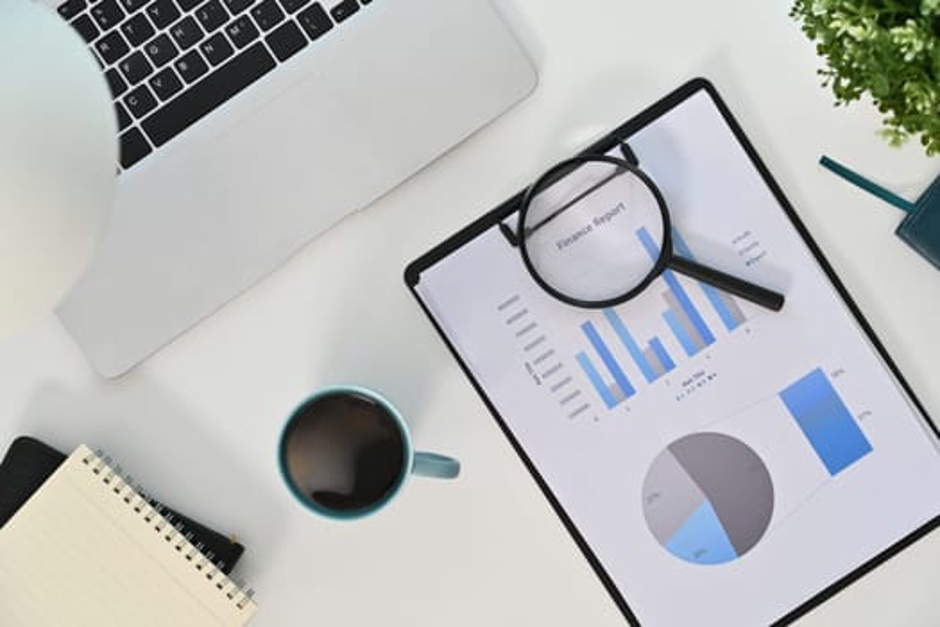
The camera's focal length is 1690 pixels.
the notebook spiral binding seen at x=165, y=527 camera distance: 42 inches.
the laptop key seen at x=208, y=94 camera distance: 41 inches.
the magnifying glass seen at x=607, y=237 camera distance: 42 inches.
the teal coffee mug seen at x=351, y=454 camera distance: 40 inches.
